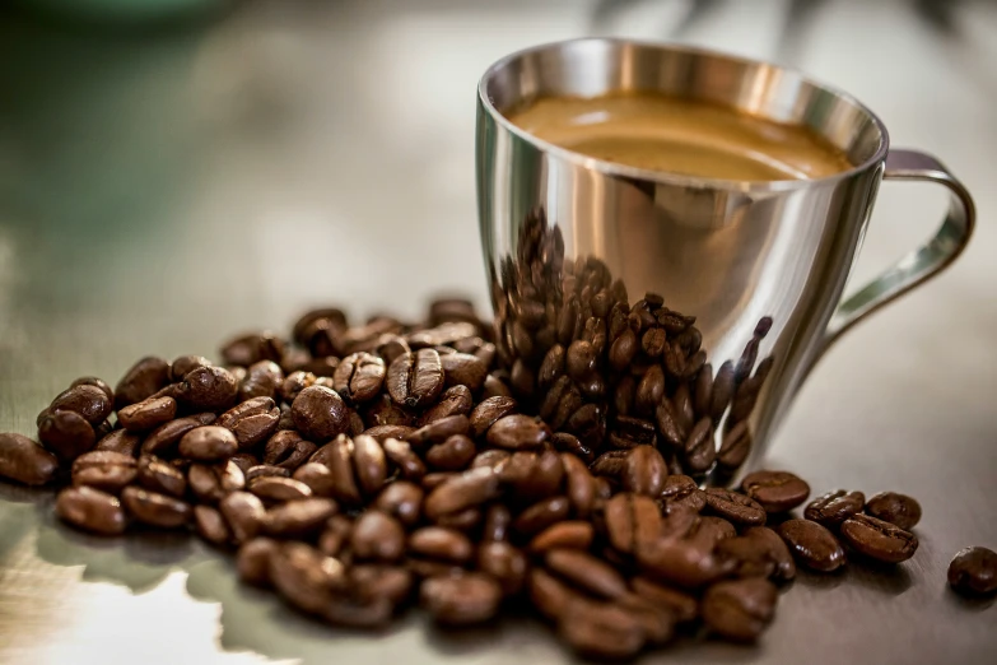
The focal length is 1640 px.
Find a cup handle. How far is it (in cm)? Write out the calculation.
Location: (921, 255)
Edge pixels: (827, 347), (951, 176)
Apparent size = √((951 − 827)² + (347 − 176)²) = 211 px
Real size ≈ 3.5 cm
Distance = focal length × real size / apparent size = 1640 × 3.5 / 211 = 27.2 cm
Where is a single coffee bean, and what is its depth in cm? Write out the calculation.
Location: (461, 599)
Edge pixels: (419, 599), (501, 598)
Apparent size = √((501 − 419)² + (599 − 598)²) = 82 px
Real size ≈ 1.1 cm
Distance = focal length × real size / apparent size = 1640 × 1.1 / 82 = 22.0 cm
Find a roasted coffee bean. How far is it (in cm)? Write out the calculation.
Location: (600, 631)
Edge pixels: (559, 619), (643, 642)
Apparent size = √((643 − 559)² + (642 − 619)²) = 87 px
Real size ≈ 1.2 cm
Distance = focal length × real size / apparent size = 1640 × 1.2 / 87 = 22.6 cm
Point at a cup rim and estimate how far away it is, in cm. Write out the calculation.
Location: (665, 175)
Edge pixels: (478, 94), (886, 152)
Apparent size = √((886 − 478)² + (152 − 94)²) = 412 px
Real size ≈ 5.8 cm
Distance = focal length × real size / apparent size = 1640 × 5.8 / 412 = 23.1 cm
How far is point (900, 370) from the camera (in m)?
0.31
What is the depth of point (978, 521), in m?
0.26
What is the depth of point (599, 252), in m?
0.24
